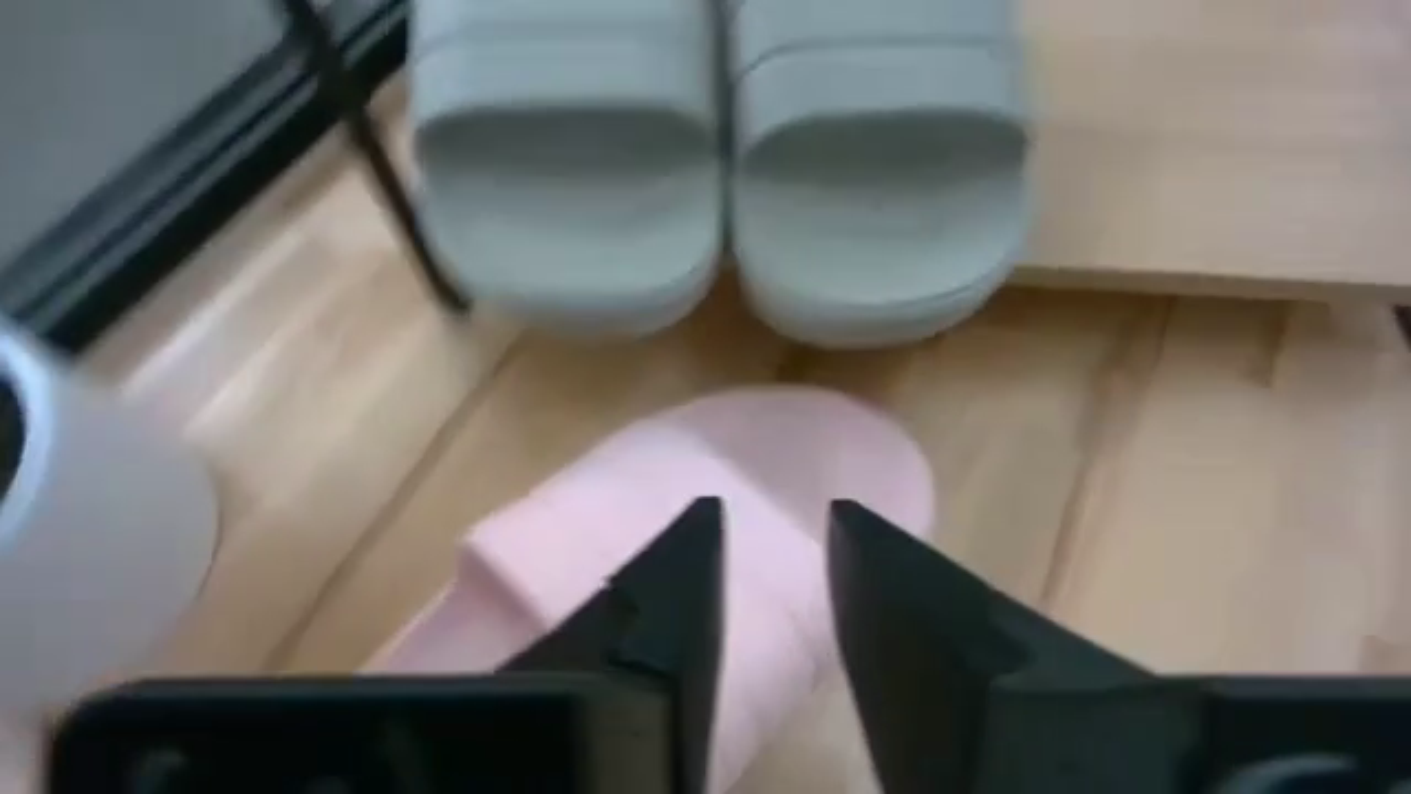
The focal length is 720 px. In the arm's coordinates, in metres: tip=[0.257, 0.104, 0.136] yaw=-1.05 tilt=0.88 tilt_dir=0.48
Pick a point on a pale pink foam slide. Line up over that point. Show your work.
Pale pink foam slide: at (768, 548)
Going straight down, the gripper lands at: (740, 640)
Offset right in the image ~ 0.009 m
Offset up in the image ~ 0.025 m
Image right, in the arm's axes = (cos(yaw), sin(yaw)) = (cos(-1.05), sin(-1.05)) = (0.498, -0.867)
Image up, in the arm's axes = (-sin(yaw), cos(yaw)) = (0.867, 0.498)
Move = offset right * image right + offset up * image up = 0.009 * (0.498, -0.867) + 0.025 * (0.867, 0.498) = (0.026, 0.005) m
New position = tip + move = (0.257, 0.104) + (0.026, 0.005) = (0.283, 0.109) m
Length of the move = sqrt(0.026**2 + 0.005**2) = 0.026 m
Lined up before moving (within 0.02 m)? 0.026 >= 0.02, so no
